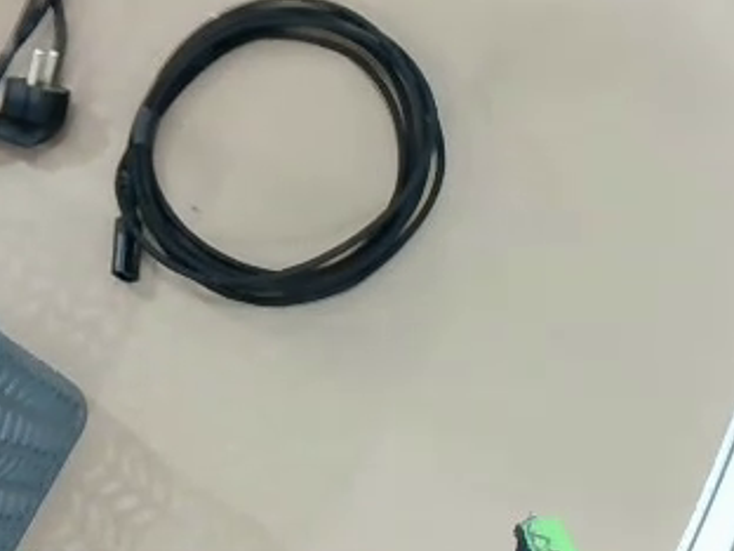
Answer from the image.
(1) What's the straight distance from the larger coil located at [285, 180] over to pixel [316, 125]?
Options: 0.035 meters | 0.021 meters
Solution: 0.035 meters
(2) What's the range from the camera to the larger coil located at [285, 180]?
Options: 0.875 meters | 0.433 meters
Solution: 0.433 meters
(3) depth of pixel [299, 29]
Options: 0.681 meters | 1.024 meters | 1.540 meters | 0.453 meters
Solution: 0.453 meters
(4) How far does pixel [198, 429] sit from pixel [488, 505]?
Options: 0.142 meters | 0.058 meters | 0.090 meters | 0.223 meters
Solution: 0.142 meters
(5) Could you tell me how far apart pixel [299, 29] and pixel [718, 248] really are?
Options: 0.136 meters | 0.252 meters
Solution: 0.252 meters
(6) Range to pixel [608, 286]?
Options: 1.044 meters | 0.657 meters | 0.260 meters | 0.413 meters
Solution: 0.413 meters
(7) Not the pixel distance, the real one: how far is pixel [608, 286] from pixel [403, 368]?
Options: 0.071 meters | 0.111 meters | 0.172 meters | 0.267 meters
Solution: 0.111 meters
